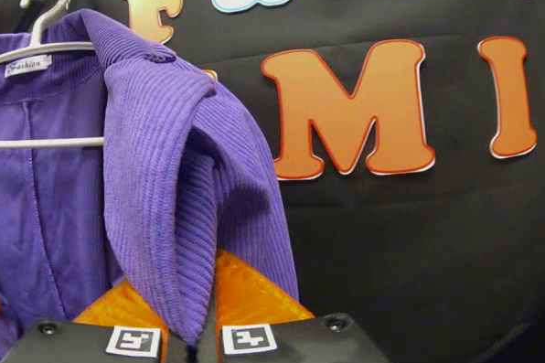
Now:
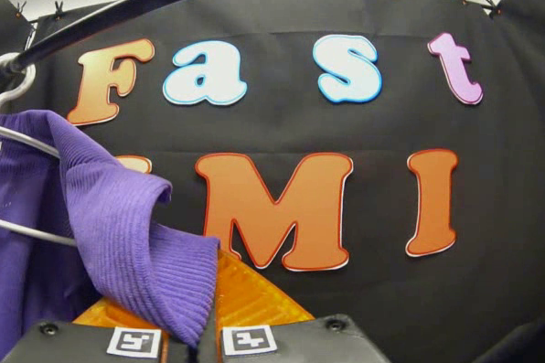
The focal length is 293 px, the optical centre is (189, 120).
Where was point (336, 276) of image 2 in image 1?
[424, 181]
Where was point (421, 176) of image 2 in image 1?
[494, 64]
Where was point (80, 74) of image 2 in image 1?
[127, 7]
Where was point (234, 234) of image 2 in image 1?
[313, 136]
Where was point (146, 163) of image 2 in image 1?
[211, 74]
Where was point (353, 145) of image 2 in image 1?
[420, 32]
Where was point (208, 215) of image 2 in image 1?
[283, 118]
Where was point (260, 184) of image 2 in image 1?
[331, 78]
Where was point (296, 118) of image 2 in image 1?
[355, 8]
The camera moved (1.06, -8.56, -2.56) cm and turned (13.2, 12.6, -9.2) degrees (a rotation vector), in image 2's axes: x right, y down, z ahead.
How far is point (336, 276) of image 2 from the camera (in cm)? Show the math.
Same point in image 1: (424, 181)
Lens distortion: too large to triangulate
Depth by eye: about 50.2 cm
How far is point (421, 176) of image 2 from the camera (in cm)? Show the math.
Same point in image 1: (494, 64)
Lens distortion: too large to triangulate
Depth by eye: about 53.1 cm
